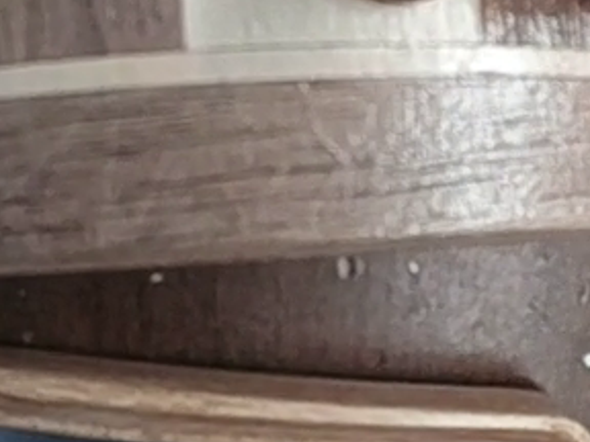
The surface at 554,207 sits 73 millimetres from the camera.
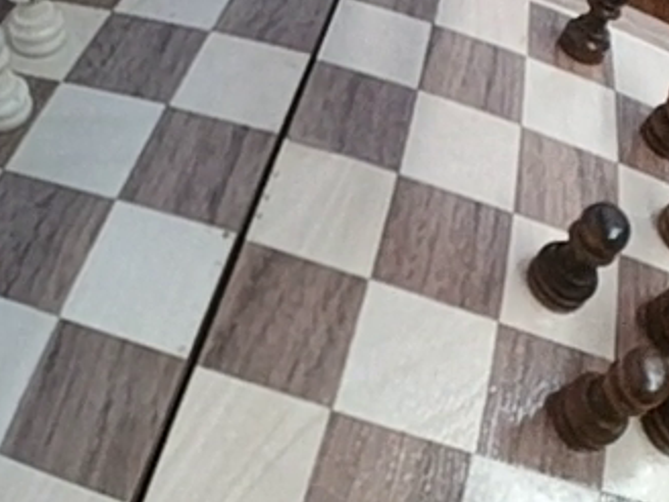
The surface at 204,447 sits 121 millimetres from the camera.
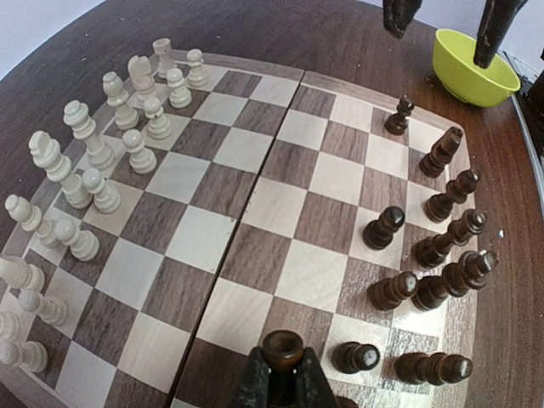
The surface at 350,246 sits 144 millimetres from the camera.
